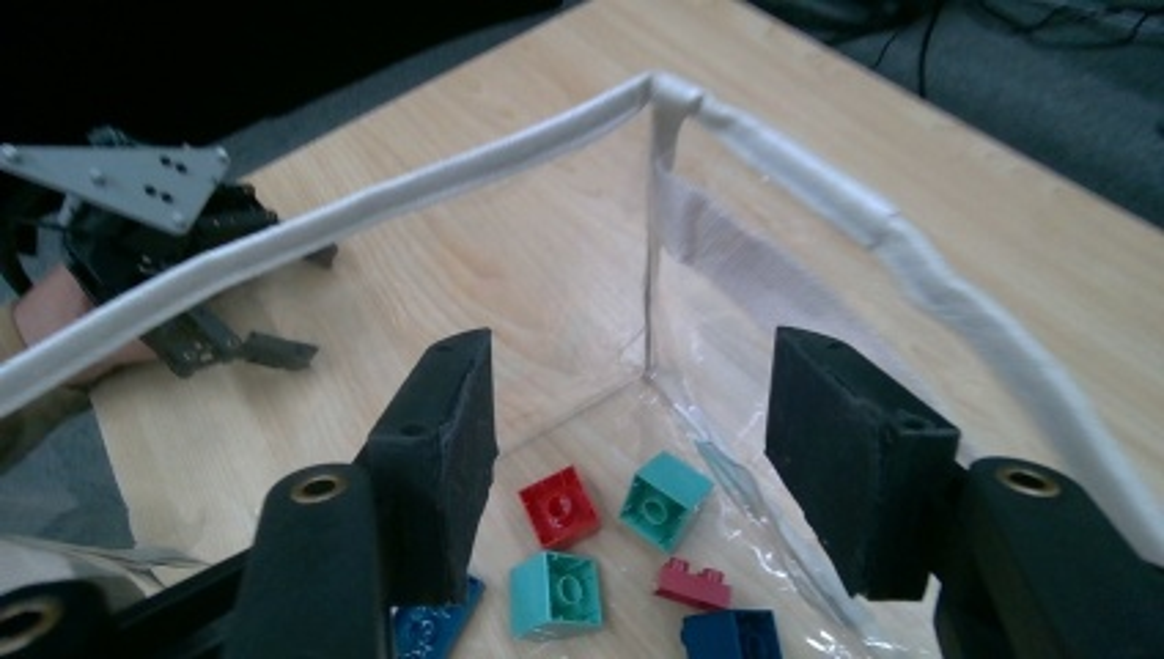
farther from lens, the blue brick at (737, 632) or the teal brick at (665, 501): the teal brick
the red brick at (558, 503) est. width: 0.030 meters
